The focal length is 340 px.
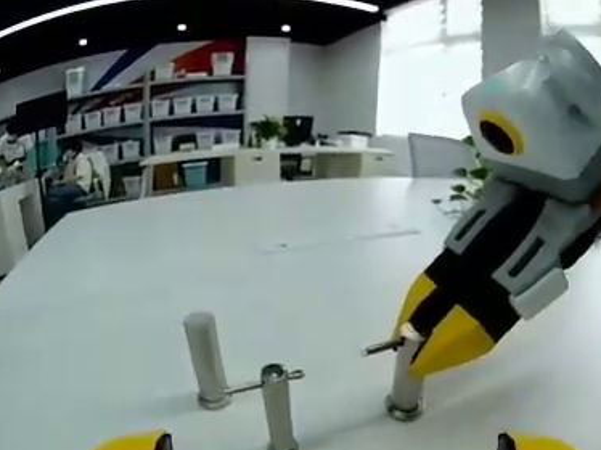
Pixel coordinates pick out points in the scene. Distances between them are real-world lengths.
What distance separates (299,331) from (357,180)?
94.9cm

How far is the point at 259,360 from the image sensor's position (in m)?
0.251

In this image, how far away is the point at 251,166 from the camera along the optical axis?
2.802m

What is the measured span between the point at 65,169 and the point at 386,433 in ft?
14.597

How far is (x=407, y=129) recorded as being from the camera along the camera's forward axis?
376.8cm

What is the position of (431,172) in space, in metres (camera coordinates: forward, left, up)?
(1.408, -0.563, 0.244)

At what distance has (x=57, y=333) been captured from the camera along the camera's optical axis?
0.907 feet

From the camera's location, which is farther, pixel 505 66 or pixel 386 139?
pixel 386 139

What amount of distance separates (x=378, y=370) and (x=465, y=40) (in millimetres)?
3610

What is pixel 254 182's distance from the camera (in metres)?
2.820

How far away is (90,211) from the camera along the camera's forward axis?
862mm

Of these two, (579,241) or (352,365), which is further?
(352,365)

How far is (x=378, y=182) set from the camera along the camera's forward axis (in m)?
1.165

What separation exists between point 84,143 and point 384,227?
4.985 meters

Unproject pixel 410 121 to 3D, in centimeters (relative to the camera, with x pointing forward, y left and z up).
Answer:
(370.5, -123.8, 124.5)

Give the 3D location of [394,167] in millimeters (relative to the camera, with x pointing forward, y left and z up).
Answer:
(3681, -1030, 660)

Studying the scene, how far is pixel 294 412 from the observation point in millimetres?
197

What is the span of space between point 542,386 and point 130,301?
41.7 centimetres

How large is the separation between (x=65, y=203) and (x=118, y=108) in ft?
5.902

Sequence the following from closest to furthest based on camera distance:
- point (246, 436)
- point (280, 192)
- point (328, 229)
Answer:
point (246, 436) < point (328, 229) < point (280, 192)

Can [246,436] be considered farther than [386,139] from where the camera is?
No

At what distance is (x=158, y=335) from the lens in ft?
0.933

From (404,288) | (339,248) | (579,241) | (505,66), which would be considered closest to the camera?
(579,241)
